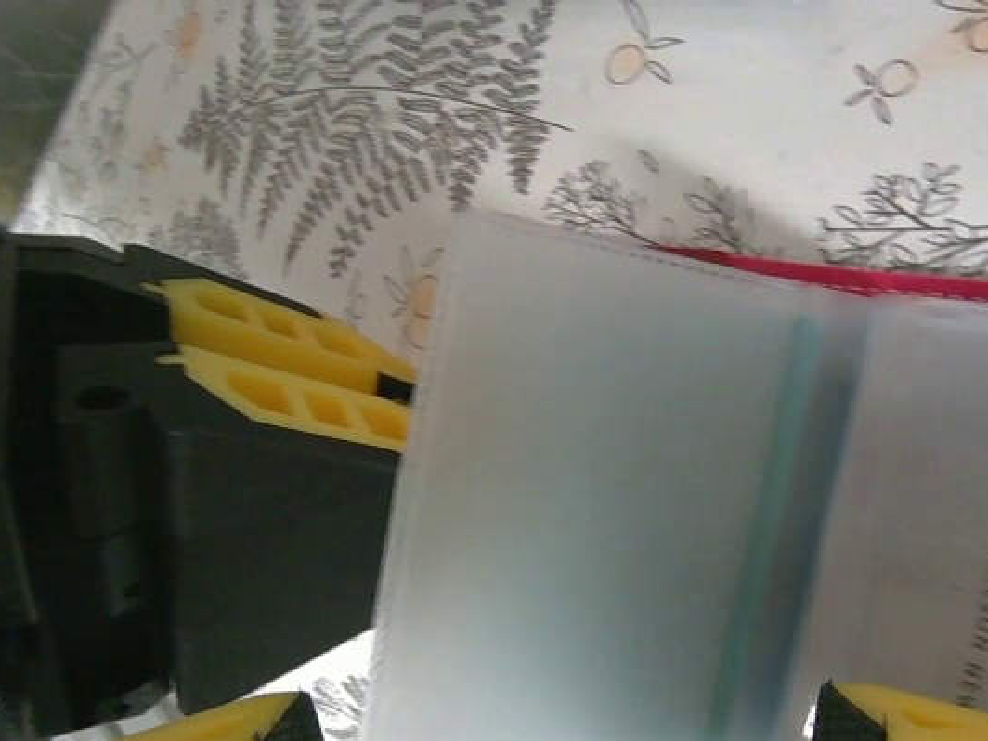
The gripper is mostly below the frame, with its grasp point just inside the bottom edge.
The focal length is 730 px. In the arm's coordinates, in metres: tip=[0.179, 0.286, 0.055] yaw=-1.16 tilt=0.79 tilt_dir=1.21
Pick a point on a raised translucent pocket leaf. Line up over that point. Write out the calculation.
Raised translucent pocket leaf: pixel (574, 520)
Spot straight below the gripper: (643, 690)
Offset right in the picture ≈ -0.004 m
Offset up in the picture ≈ 0.026 m
Picture right, in the arm's axes = (cos(yaw), sin(yaw)) = (cos(-1.16), sin(-1.16)) = (0.399, -0.917)
Picture up, in the arm's axes = (-sin(yaw), cos(yaw)) = (0.917, 0.399)
Move = offset right * picture right + offset up * picture up = -0.004 * (0.399, -0.917) + 0.026 * (0.917, 0.399) = (0.022, 0.014) m
Goal = tip + move = (0.179, 0.286) + (0.022, 0.014) = (0.201, 0.300) m
Length of the move = sqrt(0.022^2 + 0.014^2) = 0.026 m
Lined up already (within 0.02 m)? 0.026 >= 0.02, so no
